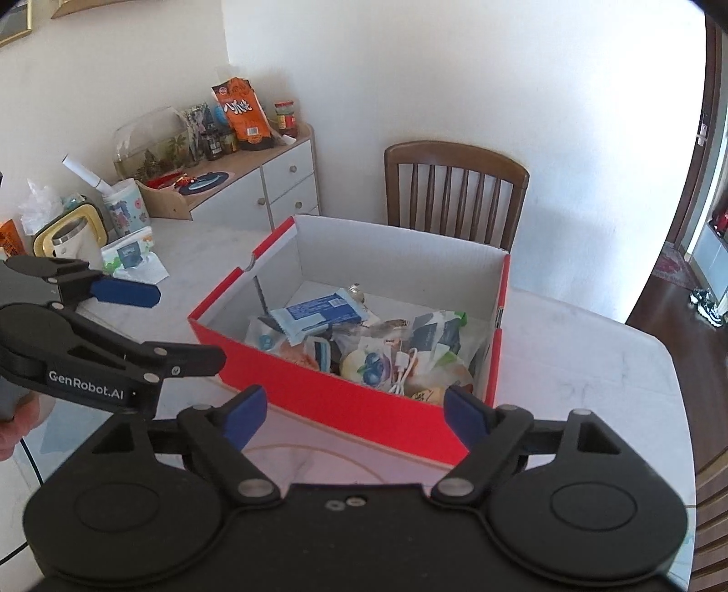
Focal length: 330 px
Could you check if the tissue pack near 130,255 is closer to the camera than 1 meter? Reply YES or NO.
YES
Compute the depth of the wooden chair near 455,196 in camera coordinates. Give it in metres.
0.937 meters
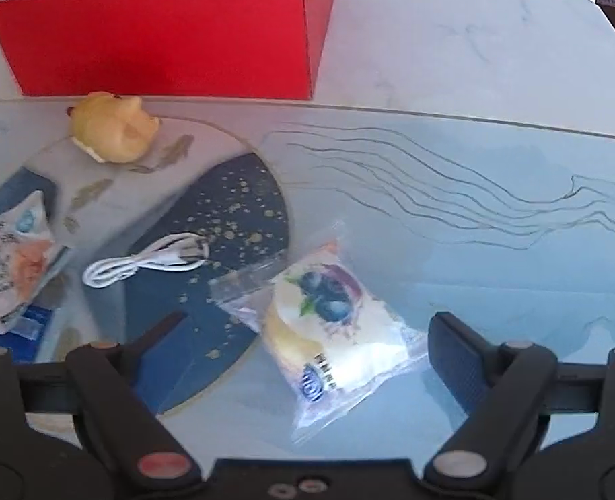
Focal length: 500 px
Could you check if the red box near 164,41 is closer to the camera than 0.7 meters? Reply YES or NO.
YES
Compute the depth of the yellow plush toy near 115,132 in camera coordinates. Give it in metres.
0.289 meters
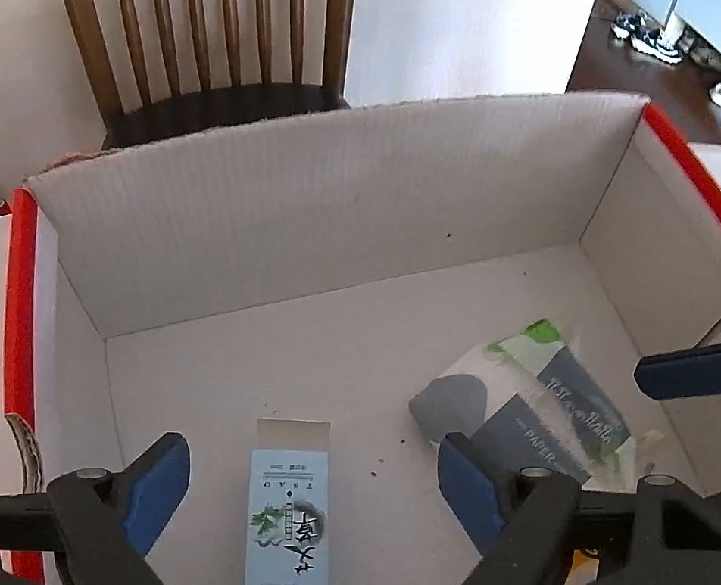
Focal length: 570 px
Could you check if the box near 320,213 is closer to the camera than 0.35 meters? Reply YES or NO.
YES
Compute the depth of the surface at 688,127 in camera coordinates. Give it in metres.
1.527 meters
